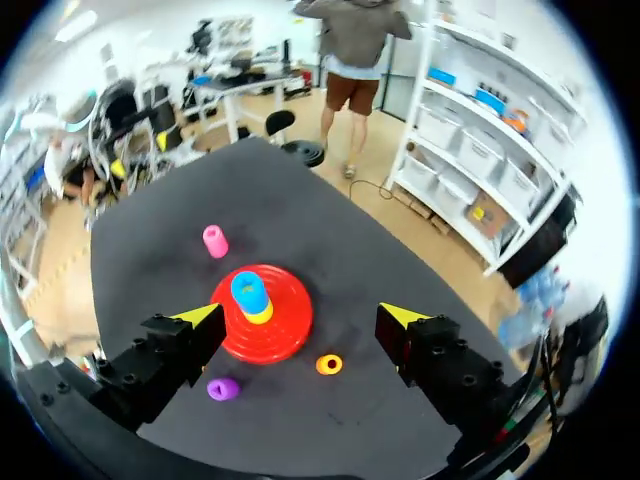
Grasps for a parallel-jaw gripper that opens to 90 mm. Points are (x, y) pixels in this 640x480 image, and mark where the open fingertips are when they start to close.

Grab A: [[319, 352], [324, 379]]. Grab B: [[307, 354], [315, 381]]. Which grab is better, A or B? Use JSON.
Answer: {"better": "A", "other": "slips"}

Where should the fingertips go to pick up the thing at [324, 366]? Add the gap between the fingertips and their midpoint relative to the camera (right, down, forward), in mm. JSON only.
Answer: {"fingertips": [[324, 350], [330, 379]], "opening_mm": 50, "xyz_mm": [30, 201, 278]}

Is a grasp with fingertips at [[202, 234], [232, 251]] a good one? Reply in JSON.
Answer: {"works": true}

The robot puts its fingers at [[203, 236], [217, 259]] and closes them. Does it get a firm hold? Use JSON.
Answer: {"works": true}

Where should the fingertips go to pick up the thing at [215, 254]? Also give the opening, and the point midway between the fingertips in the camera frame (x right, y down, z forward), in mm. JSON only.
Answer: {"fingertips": [[203, 250], [229, 236]], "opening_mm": 60, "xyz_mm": [-178, 19, 386]}

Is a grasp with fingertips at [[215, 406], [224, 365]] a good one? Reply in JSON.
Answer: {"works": true}

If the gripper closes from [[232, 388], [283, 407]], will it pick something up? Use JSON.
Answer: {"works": false, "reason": "finger_hits_object"}

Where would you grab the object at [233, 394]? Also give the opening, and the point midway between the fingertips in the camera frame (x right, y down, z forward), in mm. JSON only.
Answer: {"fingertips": [[220, 372], [231, 404]], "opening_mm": 53, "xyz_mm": [-120, 227, 230]}

